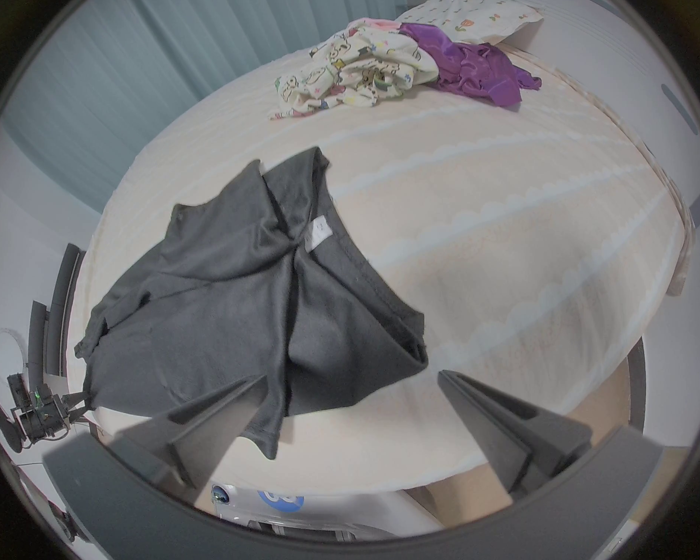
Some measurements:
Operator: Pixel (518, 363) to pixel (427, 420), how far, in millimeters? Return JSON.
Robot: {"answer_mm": 67}
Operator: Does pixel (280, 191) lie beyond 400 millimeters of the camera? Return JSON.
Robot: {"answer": false}
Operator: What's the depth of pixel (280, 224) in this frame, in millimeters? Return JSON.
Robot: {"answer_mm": 150}
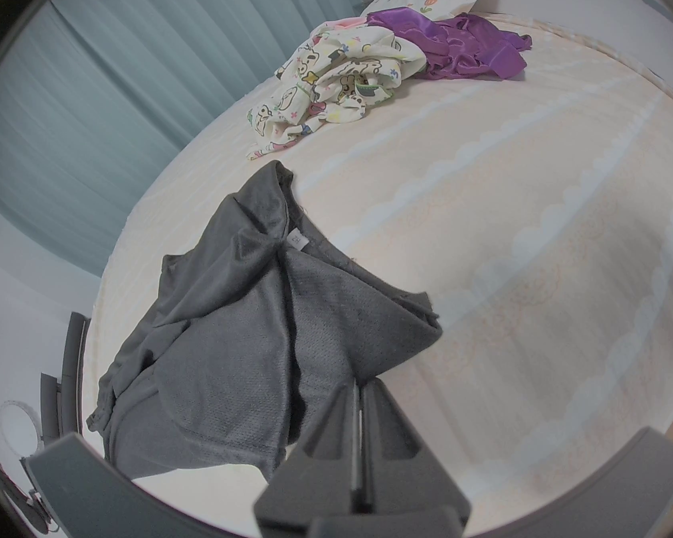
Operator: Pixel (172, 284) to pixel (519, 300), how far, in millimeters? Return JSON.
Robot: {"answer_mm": 278}
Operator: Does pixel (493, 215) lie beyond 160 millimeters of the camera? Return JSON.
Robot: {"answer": false}
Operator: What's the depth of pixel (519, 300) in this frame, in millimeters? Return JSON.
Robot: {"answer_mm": 75}
